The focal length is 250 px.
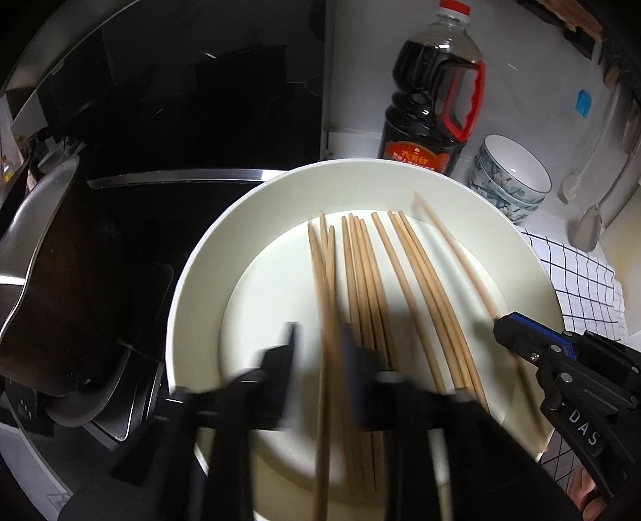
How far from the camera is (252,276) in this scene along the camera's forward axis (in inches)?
7.88

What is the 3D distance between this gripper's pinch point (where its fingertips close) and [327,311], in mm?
56

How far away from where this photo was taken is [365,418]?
69 millimetres

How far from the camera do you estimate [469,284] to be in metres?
0.20

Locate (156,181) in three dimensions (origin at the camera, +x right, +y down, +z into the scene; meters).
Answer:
(-0.262, -0.139, 0.314)

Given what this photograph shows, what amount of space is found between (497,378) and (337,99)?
1.229ft

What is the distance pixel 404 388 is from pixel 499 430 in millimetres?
37

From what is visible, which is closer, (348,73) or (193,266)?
(193,266)

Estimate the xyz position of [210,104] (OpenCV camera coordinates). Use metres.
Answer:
(-0.130, -0.194, 0.224)

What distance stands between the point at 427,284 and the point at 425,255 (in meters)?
0.03

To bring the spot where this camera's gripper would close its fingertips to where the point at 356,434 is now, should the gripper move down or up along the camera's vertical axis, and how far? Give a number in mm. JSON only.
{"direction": "down", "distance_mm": 78}

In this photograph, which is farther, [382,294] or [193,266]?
[382,294]

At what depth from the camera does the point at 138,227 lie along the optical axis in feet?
0.86

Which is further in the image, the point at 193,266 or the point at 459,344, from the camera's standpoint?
the point at 459,344

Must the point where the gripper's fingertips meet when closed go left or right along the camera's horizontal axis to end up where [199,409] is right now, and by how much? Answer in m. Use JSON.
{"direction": "left", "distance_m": 0.043}

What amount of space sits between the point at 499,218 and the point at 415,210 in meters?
0.09

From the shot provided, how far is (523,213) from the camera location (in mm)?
234

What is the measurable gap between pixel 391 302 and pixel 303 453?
5.27 inches

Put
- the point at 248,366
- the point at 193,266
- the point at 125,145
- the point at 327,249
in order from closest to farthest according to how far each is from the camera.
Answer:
the point at 193,266 < the point at 248,366 < the point at 327,249 < the point at 125,145

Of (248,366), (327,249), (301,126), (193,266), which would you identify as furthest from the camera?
(301,126)

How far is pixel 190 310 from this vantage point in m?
0.14

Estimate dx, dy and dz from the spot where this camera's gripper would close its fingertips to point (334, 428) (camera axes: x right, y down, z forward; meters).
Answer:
(0.010, 0.074, 0.011)

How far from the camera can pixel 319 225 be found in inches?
9.03

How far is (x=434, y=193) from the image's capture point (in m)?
0.21

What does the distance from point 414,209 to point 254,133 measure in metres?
0.20

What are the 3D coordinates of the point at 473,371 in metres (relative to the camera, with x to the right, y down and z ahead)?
(0.123, 0.083, 0.157)

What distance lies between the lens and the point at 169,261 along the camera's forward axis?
232mm
